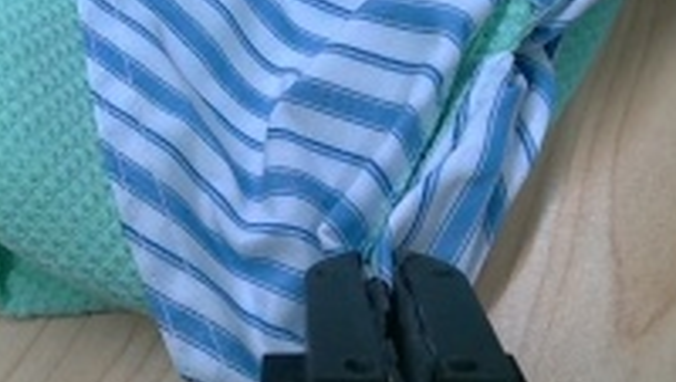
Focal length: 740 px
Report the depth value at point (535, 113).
around 12 cm

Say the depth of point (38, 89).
around 13 cm

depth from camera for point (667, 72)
around 14 cm

